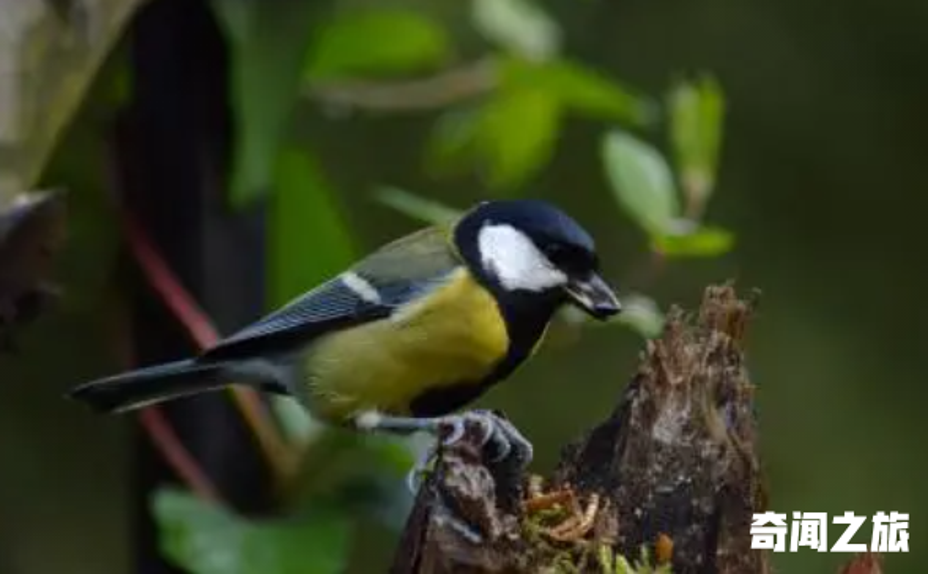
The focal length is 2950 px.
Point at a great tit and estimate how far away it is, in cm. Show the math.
Position in the image: (402, 328)
Edge pixels: (71, 395), (596, 267)
Size in the image = √((596 - 71)² + (395 - 267)²) = 540 px
Physical size ≈ 12.5 cm
Depth = focal length × physical size / size in the image = 2950 × 12.5 / 540 = 68.3 cm
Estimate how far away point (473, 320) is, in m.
0.670
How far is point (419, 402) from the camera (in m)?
0.677
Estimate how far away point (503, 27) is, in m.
0.879
